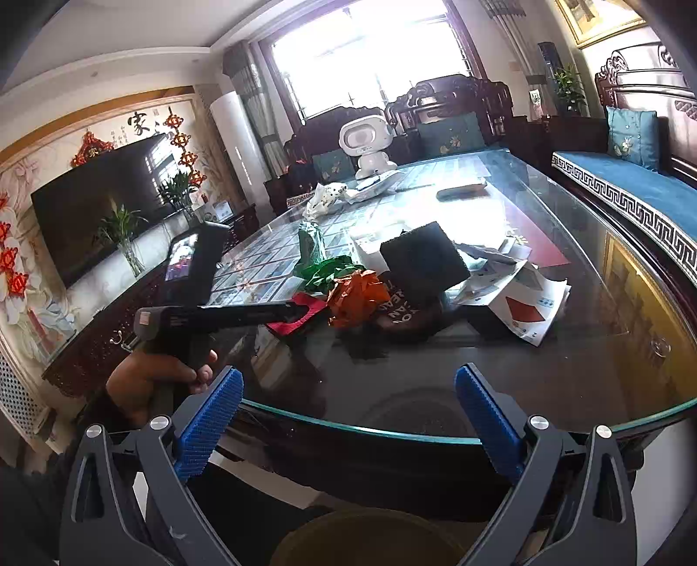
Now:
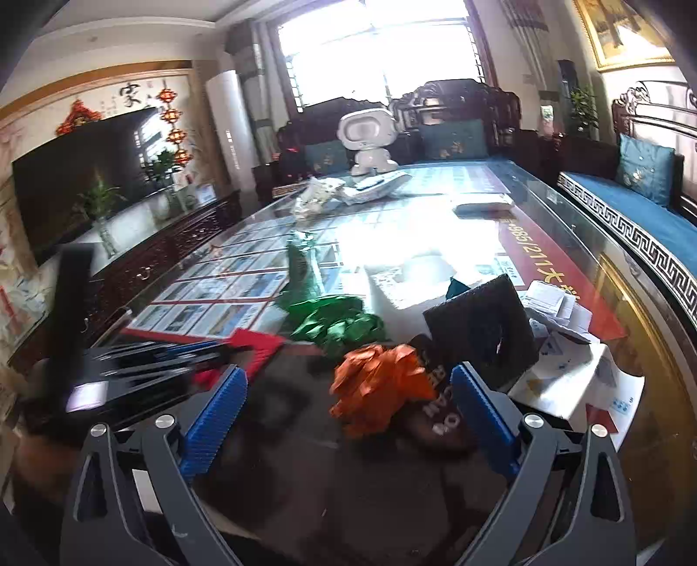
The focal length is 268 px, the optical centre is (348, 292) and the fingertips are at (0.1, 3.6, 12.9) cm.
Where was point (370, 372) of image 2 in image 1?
[347, 286]
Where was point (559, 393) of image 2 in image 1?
[486, 293]
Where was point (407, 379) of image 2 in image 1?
[370, 287]
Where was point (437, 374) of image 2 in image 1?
[399, 294]
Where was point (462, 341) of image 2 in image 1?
[406, 265]
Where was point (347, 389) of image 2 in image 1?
[334, 300]
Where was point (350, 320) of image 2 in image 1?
[340, 269]
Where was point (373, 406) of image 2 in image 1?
[349, 306]
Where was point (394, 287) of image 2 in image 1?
[369, 244]
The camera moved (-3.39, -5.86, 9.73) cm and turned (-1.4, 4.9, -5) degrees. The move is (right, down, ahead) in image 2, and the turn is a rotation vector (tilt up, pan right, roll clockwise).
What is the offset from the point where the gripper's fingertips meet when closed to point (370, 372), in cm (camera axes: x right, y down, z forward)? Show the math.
Same point in image 1: (347, 286)
Lens distortion: small
With the camera's turn undone = (347, 286) rotated by (1.4, -4.9, 5) degrees = (325, 278)
Disparity in y = 278 − 372 = -94 px
Pixels from centre = 278 − 292 = -14 px
Depth = (focal length × move down − pixels from centre × move ahead) / disparity = (268 × (-5.86) − (-14) × 9.73) / (-94) = (-1570.48 − (-136.22)) / (-94) = -1434.26 / (-94) = 15.3 cm
Right of the camera ≈ 1.3 cm
Down from the camera ≈ 4.7 cm
From the fingertips = (right, down, depth) − fingertips = (1.3, 4.7, 15.3) − (0.1, 3.6, 12.9) = (1.2, 1.1, 2.4) cm
Between the fingers? no
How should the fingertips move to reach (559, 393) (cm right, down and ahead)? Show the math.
Same point in image 1: (486, 293)
Lens distortion: too large to triangulate
Depth by eye ≈ 12.2 cm
Right of the camera ≈ 13.5 cm
Down from the camera ≈ 6.4 cm
From the fingertips = (right, down, depth) − fingertips = (13.5, 6.4, 12.2) − (0.1, 3.6, 12.9) = (13.4, 2.8, -0.7) cm
Between the fingers? no
